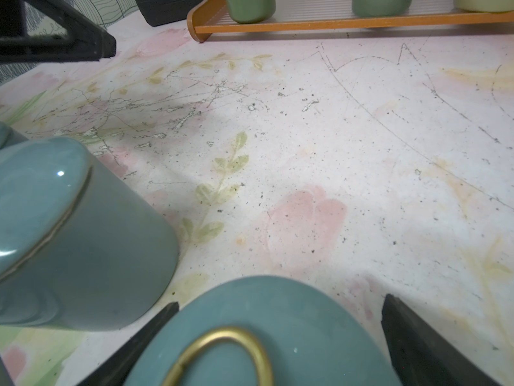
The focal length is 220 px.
Query: Which direction, up or down in its own view, must the hand go to point right at the light blue glossy ceramic canister seen at (77, 248)? Use a full sentence.
Result: In my own camera frame, to point at the light blue glossy ceramic canister seen at (77, 248) I have to go up.
Query: Along the approach direction, how far must the gripper still advance to reach the green jar seen at (244, 16)? Round it. Use a full sentence.
Result: Counting only the direction the gripper points, the green jar seen at (244, 16) is ahead of the jaw tips by 33 cm.
Query: Along the tool's pointing axis, how far past the tip is the light blue glossy ceramic canister seen at (77, 248)? Round it. Use a full sentence.
Result: The forward offset of the light blue glossy ceramic canister seen at (77, 248) from the gripper's fingertips along the approach axis is 1 cm.
Query: How do I reposition the tool tip sideways and up or down so it's aimed at the green jar seen at (244, 16)? Round it. Use a full sentence.
Result: The lateral and vertical move bringing the gripper in line with the green jar seen at (244, 16) is 6 cm left and 16 cm up.
Query: What side-to-side motion aligns the claw with the light blue glossy ceramic canister seen at (77, 248)? Round it. Use a full sentence.
Result: The lateral shift required before the jaws line up with the light blue glossy ceramic canister seen at (77, 248) is 9 cm left.
